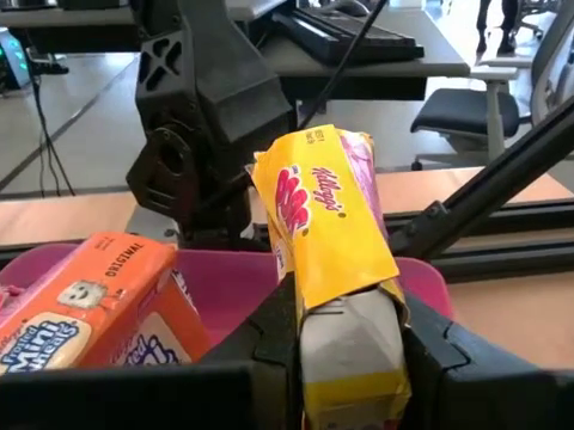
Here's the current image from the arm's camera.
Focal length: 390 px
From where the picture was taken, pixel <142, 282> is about 12.9 centimetres away.
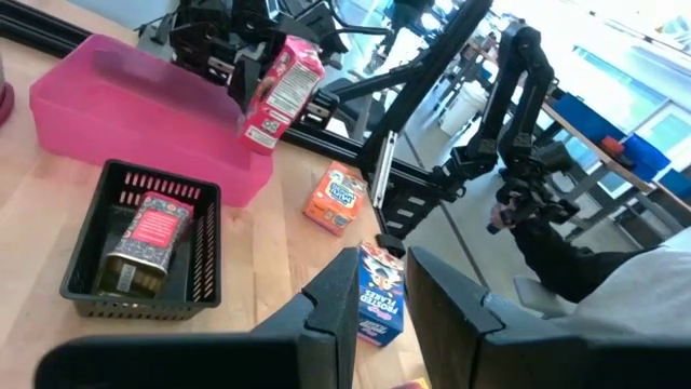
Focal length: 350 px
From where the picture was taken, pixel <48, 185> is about 34.3 centimetres away.
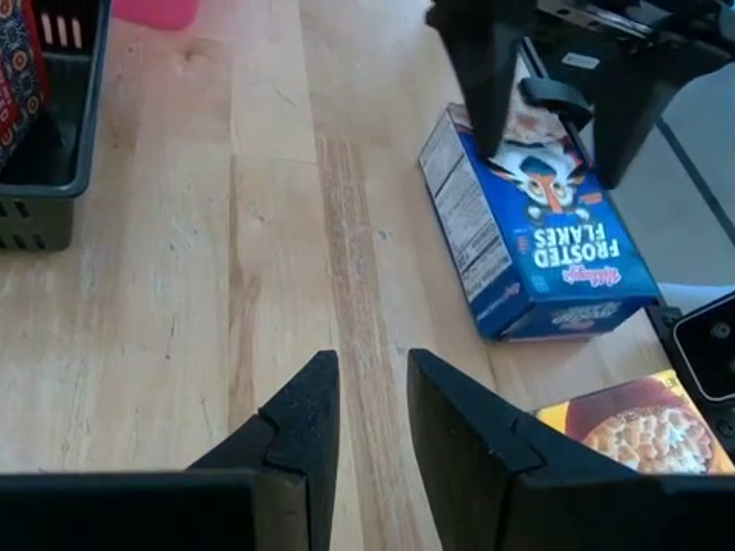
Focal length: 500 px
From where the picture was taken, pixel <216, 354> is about 19.2 centimetres away.
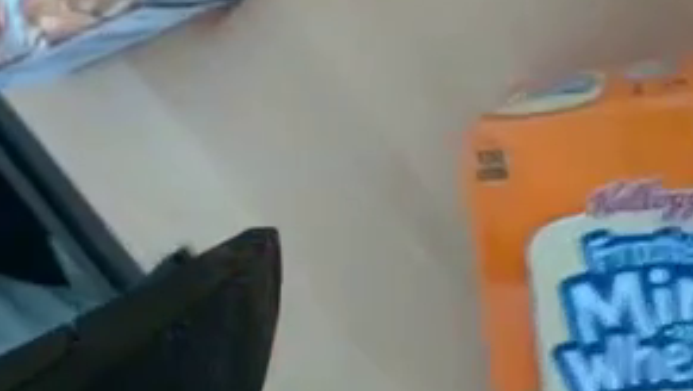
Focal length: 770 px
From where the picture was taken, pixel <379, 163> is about 18.7 centimetres away.
